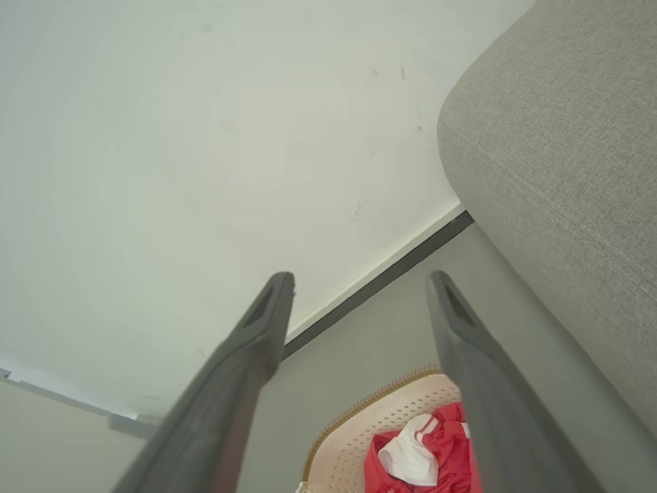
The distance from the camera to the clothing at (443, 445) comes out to 15.2 inches.
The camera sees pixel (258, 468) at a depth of 29.4 inches.
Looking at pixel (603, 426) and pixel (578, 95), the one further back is pixel (603, 426).
